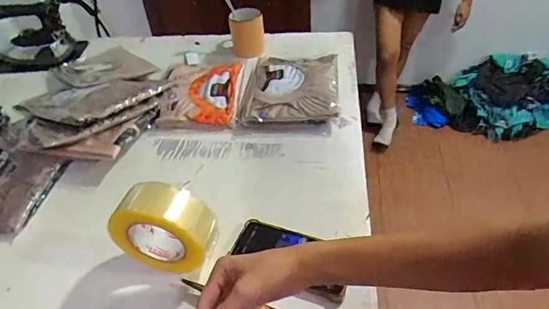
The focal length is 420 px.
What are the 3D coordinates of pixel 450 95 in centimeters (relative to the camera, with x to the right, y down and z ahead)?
(84.8, -28.4, 199.2)

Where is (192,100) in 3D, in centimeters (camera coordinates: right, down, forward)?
(-16.4, -10.9, 83.2)

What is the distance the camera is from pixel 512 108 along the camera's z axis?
5.896 ft

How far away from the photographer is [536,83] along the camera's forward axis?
183.8cm

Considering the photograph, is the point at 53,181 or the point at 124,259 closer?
the point at 124,259

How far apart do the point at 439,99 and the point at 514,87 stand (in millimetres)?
318

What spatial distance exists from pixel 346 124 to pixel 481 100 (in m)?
1.406

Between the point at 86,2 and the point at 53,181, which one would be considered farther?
the point at 86,2

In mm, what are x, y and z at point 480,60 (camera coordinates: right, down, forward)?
(1041, -476, 2080)

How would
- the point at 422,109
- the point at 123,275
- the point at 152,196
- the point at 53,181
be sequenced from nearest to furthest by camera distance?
the point at 152,196 → the point at 123,275 → the point at 53,181 → the point at 422,109

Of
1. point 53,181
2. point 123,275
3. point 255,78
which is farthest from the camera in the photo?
point 255,78

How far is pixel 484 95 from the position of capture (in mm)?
1888

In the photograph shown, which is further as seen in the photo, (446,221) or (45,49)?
(446,221)

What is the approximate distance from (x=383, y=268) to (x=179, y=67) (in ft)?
2.139

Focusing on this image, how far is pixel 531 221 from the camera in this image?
6.508 feet

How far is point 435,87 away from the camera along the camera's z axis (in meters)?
2.077

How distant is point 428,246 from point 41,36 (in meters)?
1.018

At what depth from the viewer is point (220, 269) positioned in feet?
1.456

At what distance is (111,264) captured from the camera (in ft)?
1.952

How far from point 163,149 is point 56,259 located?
10.15 inches

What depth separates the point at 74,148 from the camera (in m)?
0.715

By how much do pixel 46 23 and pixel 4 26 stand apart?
0.109 metres

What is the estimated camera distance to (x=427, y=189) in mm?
1967
